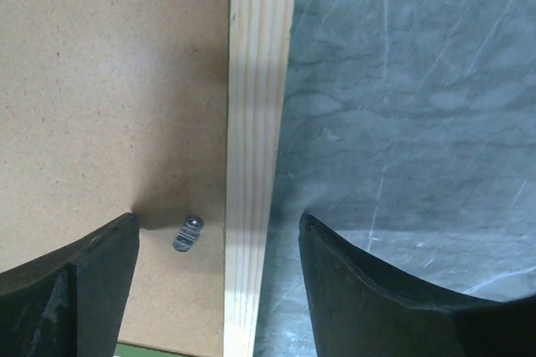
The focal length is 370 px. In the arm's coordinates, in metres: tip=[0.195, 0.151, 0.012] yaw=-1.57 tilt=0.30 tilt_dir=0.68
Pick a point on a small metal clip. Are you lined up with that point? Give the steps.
Small metal clip: pixel (188, 234)
Where the gripper would land: (218, 216)
Error right in the picture: about -0.013 m
Error up in the picture: about -0.012 m
Picture right, in the arm's axes = (cos(yaw), sin(yaw)) = (cos(-1.57), sin(-1.57)) = (0.001, -1.000)
Picture up, in the arm's axes = (-sin(yaw), cos(yaw)) = (1.000, 0.001)
Move = error right * picture right + error up * picture up = -0.013 * (0.001, -1.000) + (-0.012) * (1.000, 0.001) = (-0.012, 0.013) m
Goal = tip + move = (0.195, 0.151) + (-0.012, 0.013) = (0.183, 0.164) m
Length of the move = sqrt((-0.012)^2 + 0.013^2) = 0.018 m
Lined up (within 0.02 m)? 0.018 < 0.02, so yes
